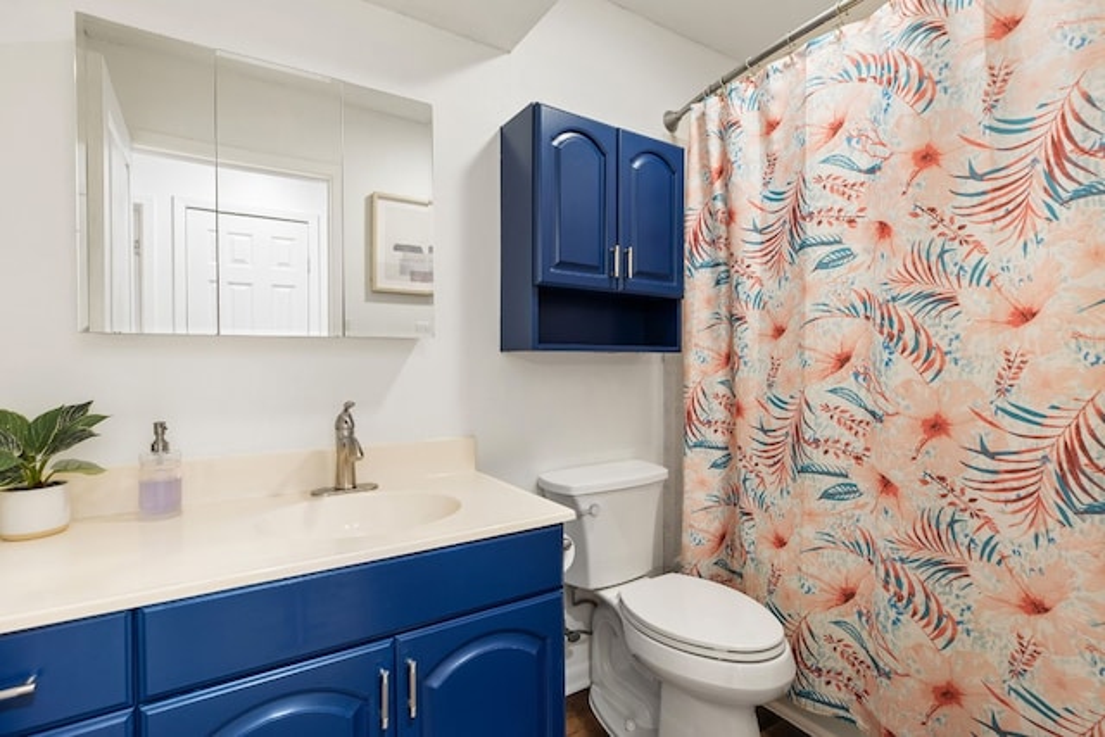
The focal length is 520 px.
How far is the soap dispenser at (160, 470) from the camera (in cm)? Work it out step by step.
Edge pixels: (160, 420), (160, 518)
Physical size: about 20.8 cm
Apparent size = 518 - 420 = 98 px
Depth = focal length * physical size / apparent size = 520 * 20.8 / 98 = 110.4 cm
